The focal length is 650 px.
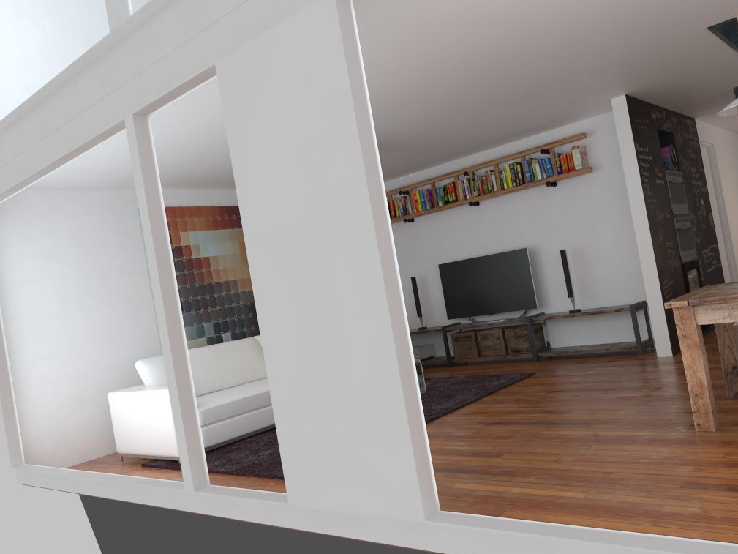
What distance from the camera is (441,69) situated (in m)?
4.50

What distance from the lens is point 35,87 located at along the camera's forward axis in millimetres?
5984

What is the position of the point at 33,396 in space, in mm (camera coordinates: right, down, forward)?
(-2895, 1028, 5586)

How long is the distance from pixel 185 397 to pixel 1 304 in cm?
290

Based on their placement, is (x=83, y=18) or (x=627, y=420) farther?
(x=83, y=18)

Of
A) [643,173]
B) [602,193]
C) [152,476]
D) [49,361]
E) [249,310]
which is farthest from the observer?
[249,310]

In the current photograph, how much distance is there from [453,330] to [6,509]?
526 cm

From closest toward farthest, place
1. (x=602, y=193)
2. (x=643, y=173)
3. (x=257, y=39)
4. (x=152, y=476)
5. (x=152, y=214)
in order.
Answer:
1. (x=257, y=39)
2. (x=152, y=214)
3. (x=152, y=476)
4. (x=643, y=173)
5. (x=602, y=193)

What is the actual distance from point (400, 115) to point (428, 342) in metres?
3.81

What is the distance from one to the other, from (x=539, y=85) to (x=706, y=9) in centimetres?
138

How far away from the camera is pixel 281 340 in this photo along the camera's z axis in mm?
2935

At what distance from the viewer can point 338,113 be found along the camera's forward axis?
2.59 meters

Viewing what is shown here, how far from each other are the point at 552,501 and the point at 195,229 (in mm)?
5174

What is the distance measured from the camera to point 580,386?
541 centimetres

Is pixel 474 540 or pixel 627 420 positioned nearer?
pixel 474 540

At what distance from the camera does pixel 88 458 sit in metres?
5.86

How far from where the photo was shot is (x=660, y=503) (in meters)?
2.70

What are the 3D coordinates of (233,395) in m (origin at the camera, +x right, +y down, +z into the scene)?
(-1.15, 1.01, 5.50)

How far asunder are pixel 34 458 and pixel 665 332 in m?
5.76

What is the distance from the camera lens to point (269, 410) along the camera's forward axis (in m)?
5.66

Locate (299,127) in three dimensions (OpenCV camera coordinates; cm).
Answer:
(-29, -63, 274)

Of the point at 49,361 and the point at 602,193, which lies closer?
the point at 49,361

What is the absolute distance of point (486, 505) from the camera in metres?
3.03
